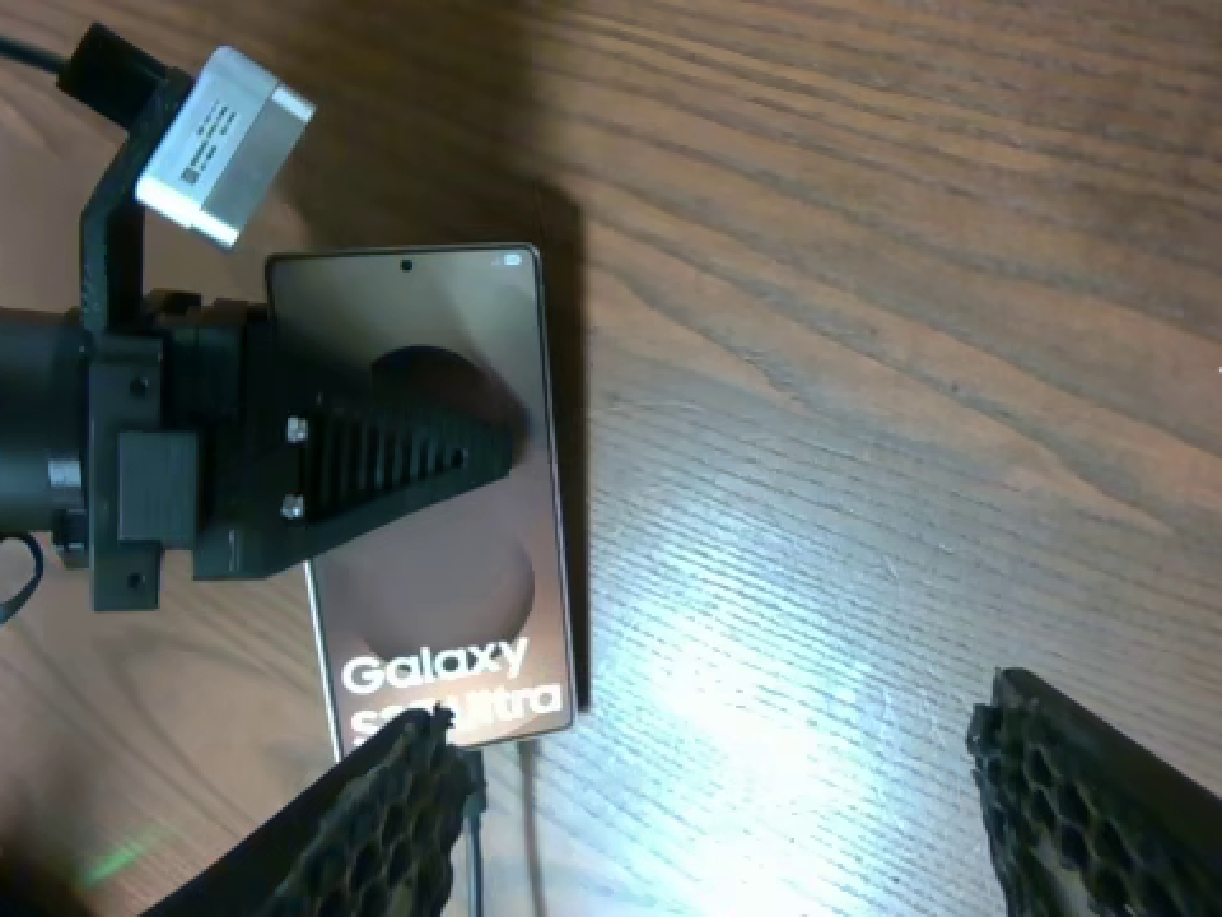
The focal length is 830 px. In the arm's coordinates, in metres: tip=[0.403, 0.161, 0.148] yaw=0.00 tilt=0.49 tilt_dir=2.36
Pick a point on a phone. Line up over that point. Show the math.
Phone: at (436, 597)
Spot straight below the gripper: (880, 532)
Error right in the image ~ -0.134 m
Error up in the image ~ -0.026 m
Image right, in the arm's axes = (cos(yaw), sin(yaw)) = (cos(0.00), sin(0.00)) = (1.000, 0.000)
Image up, in the arm's axes = (-sin(yaw), cos(yaw)) = (0.000, 1.000)
Move = error right * image right + error up * image up = -0.134 * (1.000, 0.000) + (-0.026) * (0.000, 1.000) = (-0.134, -0.026) m
New position = tip + move = (0.403, 0.161) + (-0.134, -0.026) = (0.269, 0.135) m
Length of the move = sqrt((-0.134)**2 + (-0.026)**2) = 0.136 m
Lined up to begin with (within 0.02 m)? 0.136 >= 0.02, so no
